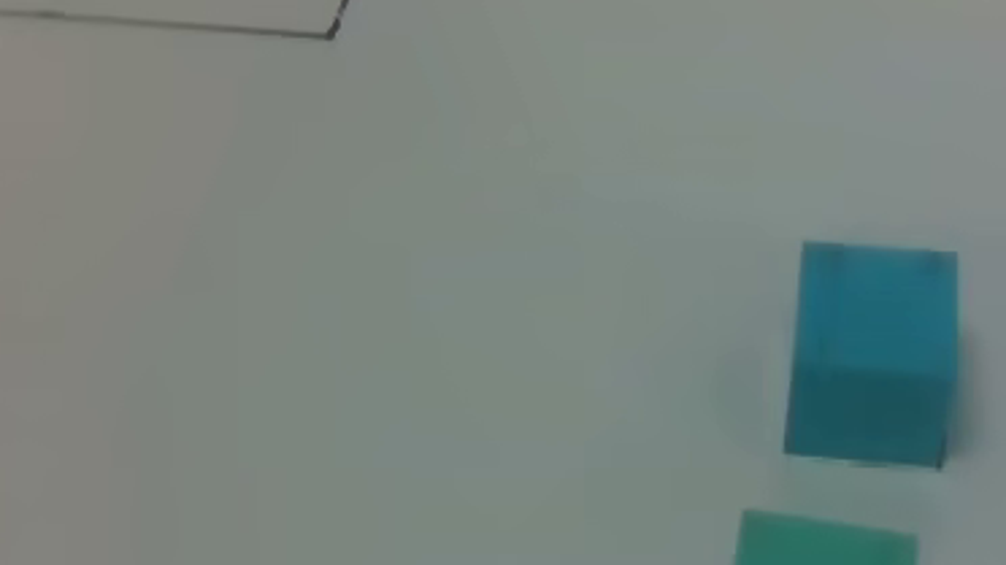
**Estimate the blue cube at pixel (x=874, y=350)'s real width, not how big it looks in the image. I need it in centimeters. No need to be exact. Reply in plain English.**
Width-wise, the blue cube at pixel (x=874, y=350) comes in at 4 cm.

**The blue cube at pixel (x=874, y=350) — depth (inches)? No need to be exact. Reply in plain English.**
The blue cube at pixel (x=874, y=350) appears at a camera distance of 16 in.

